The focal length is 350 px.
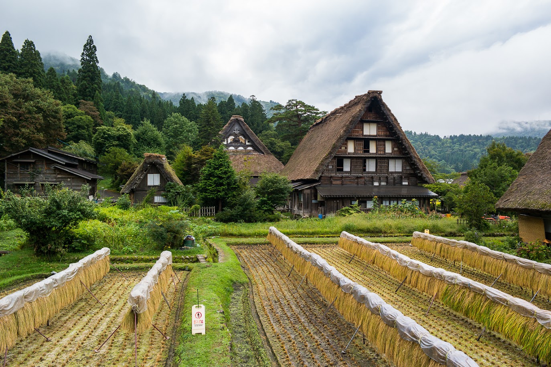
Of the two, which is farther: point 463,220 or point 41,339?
point 463,220

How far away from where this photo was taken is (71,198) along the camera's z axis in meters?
12.7

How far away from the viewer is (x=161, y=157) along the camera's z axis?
27.8 metres

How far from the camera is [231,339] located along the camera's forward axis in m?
6.65

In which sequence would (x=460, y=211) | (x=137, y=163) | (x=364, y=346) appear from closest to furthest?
(x=364, y=346) → (x=460, y=211) → (x=137, y=163)

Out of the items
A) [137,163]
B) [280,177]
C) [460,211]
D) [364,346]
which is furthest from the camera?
[137,163]

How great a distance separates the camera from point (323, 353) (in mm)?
6234

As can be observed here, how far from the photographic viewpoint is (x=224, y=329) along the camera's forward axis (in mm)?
6879

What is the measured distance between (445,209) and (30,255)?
3500cm

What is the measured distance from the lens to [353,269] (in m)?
12.1

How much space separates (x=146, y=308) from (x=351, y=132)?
23.4 metres

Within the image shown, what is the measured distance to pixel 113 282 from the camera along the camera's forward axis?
10.7m

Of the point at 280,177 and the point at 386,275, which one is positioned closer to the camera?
the point at 386,275

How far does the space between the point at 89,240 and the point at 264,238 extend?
26.6 ft

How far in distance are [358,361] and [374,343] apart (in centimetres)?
51

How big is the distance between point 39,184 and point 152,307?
28.3 metres

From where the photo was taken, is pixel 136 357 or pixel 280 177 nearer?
pixel 136 357

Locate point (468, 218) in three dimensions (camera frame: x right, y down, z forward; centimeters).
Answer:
(1116, 203, 2020)

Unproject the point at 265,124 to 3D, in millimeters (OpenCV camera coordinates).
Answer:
(-1502, -9041, 53312)

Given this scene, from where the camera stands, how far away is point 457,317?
7.92 meters

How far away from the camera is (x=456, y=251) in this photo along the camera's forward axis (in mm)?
12805

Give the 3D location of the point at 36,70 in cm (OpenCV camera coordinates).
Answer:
(-3113, -1472, 4547)

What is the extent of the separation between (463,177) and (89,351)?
54.6 m
